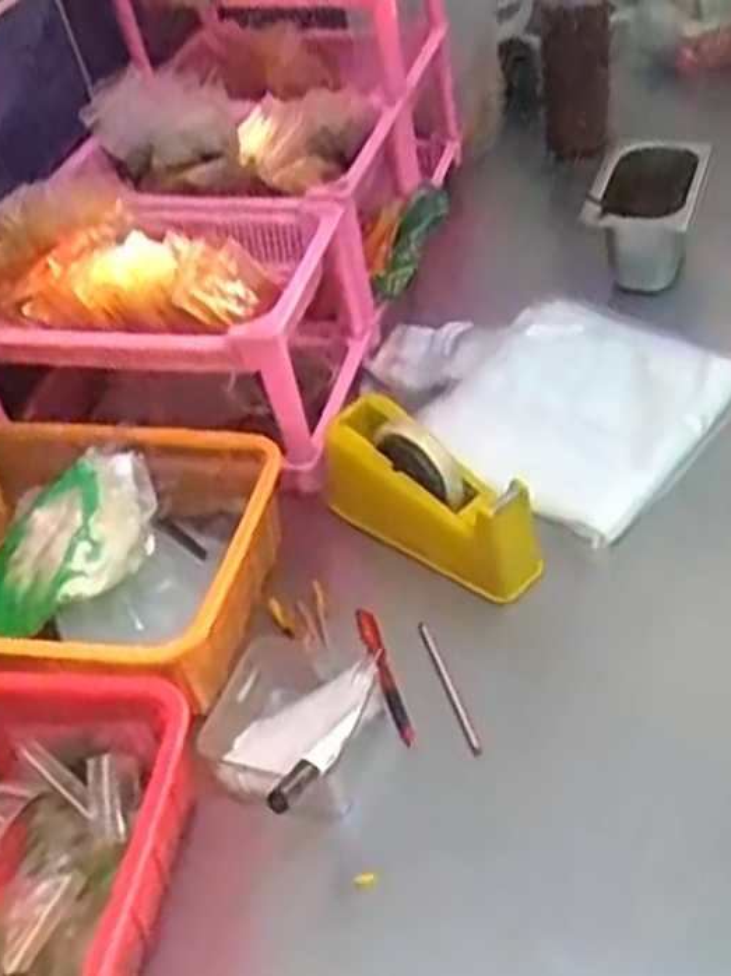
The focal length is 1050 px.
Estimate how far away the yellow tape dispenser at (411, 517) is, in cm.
85.4
